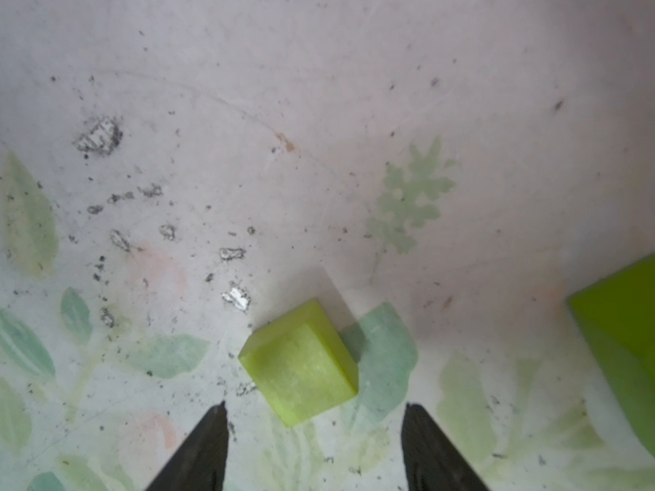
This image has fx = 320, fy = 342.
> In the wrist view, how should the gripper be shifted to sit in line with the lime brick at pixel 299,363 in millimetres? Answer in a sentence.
Adjust 4mm left and 6mm up.
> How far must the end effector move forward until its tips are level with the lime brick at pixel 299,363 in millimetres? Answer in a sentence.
It's 16mm.
